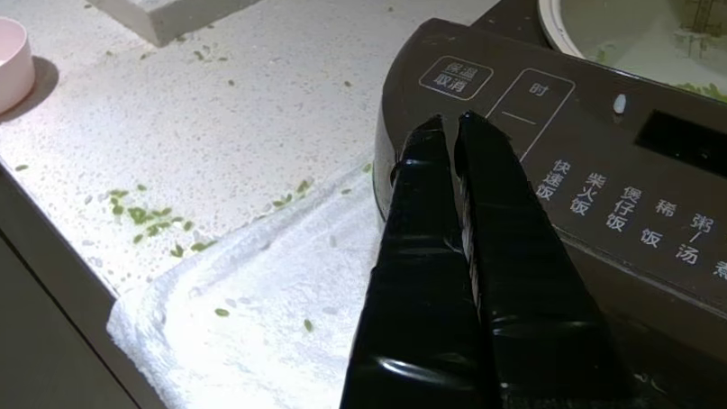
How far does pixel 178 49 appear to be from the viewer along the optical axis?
0.578 meters

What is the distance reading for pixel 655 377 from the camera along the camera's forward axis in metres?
0.141

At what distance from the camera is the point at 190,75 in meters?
0.548

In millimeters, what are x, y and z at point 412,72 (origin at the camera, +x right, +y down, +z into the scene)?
(17, -47, 200)

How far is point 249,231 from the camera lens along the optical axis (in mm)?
402

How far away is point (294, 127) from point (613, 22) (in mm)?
262

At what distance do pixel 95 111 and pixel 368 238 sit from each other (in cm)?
28.9

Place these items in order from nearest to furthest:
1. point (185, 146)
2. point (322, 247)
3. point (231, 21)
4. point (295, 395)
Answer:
point (295, 395), point (322, 247), point (185, 146), point (231, 21)

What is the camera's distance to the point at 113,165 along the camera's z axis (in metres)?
0.469

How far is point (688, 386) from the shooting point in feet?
0.450

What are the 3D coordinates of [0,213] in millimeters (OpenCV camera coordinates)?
(-355, 7, 598)

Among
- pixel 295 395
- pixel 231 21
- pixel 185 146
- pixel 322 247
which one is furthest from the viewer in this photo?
pixel 231 21

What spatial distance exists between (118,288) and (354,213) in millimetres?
159

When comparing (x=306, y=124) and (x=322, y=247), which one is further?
(x=306, y=124)

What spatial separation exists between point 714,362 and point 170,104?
47.9cm

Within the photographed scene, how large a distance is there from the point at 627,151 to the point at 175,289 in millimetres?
298

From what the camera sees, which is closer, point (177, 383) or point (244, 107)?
point (177, 383)

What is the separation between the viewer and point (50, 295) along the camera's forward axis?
69.2cm

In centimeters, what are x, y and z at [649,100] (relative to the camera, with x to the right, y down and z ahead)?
(8.8, -3.2, 16.9)

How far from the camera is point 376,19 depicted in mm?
597

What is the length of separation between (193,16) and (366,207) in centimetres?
32.1

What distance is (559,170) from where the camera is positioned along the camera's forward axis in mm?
161

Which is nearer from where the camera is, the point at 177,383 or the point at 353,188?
the point at 177,383
